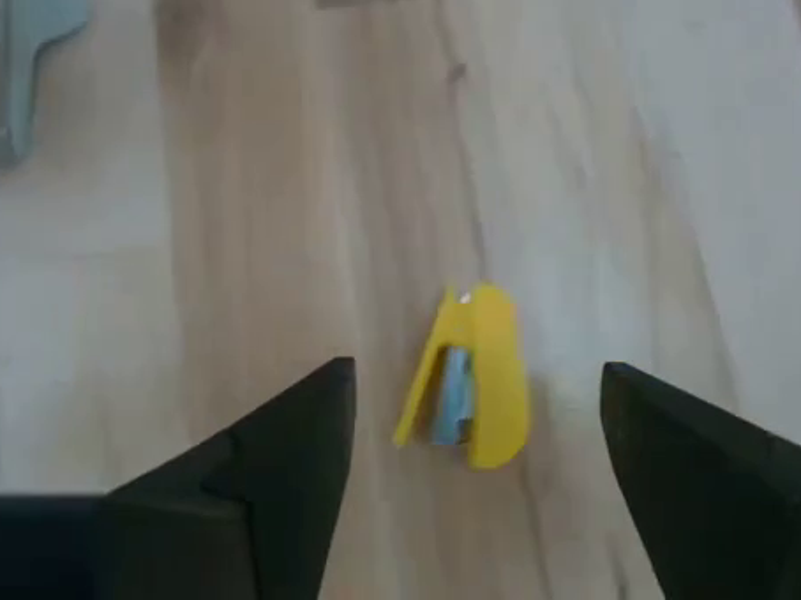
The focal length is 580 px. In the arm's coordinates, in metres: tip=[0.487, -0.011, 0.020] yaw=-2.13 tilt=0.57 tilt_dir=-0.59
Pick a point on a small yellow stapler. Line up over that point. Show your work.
Small yellow stapler: at (470, 394)
Spot straight below the gripper: (471, 385)
Gap right in the image ≈ 0.000 m
Gap up in the image ≈ -0.001 m
Image right, in the arm's axes = (cos(yaw), sin(yaw)) = (cos(-2.13), sin(-2.13)) = (-0.531, -0.848)
Image up, in the arm's axes = (-sin(yaw), cos(yaw)) = (0.848, -0.531)
Move = gap right × image right + gap up × image up = 0.000 × (-0.531, -0.848) + (-0.001) × (0.848, -0.531) = (-0.001, 0.001) m
New position = tip + move = (0.487, -0.011) + (-0.001, 0.001) = (0.486, -0.010) m
Length of the move = √((-0.001)² + 0.001²) = 0.001 m
Already lined up (within 0.02 m)? 0.001 < 0.02, so yes
